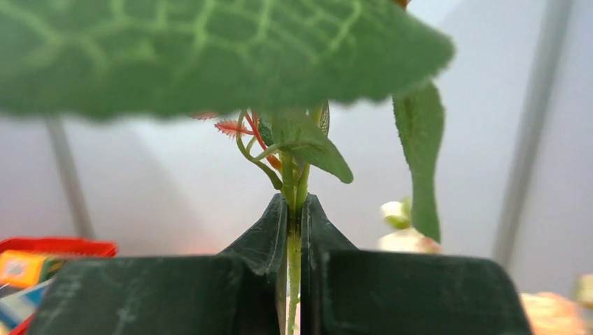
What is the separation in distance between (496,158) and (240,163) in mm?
596

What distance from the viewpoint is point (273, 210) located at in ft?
0.39

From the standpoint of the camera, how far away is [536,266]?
0.58 meters

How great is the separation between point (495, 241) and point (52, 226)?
3.951 feet

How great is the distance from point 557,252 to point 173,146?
0.87m

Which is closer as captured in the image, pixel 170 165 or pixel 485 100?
pixel 485 100

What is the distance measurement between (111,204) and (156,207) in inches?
6.49

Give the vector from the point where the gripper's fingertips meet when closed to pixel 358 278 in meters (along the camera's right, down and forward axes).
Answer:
(0.013, -0.006, -0.117)

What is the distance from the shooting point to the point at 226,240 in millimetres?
872

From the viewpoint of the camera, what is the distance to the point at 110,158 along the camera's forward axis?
87.6 cm

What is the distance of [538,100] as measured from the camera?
58.7 cm

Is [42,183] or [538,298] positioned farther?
[42,183]

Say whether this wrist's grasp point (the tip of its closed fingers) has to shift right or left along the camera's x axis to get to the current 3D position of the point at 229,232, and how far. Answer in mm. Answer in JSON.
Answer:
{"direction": "left", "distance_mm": 177}

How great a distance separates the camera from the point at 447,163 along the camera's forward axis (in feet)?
2.20

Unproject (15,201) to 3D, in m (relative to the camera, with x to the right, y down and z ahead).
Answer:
(-0.733, 0.094, 0.784)

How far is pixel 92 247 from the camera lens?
742mm

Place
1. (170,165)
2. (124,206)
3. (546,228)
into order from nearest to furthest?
(546,228)
(170,165)
(124,206)

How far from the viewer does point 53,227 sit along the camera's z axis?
0.88 m

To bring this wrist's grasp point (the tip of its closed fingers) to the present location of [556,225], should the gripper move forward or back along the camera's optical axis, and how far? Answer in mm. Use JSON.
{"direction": "forward", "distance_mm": 386}

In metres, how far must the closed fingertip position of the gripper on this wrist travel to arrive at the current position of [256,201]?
0.67

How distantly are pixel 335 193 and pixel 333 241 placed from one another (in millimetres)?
672

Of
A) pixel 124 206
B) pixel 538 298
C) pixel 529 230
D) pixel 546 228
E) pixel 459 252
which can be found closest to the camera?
pixel 538 298

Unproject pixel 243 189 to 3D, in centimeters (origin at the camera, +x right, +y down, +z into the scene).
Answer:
(-13.6, 6.3, 80.7)

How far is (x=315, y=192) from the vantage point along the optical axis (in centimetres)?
76.4

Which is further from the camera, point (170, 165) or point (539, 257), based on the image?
point (170, 165)

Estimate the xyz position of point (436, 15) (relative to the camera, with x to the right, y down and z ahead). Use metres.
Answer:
(0.282, -0.299, 0.588)

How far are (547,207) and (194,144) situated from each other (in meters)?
0.80
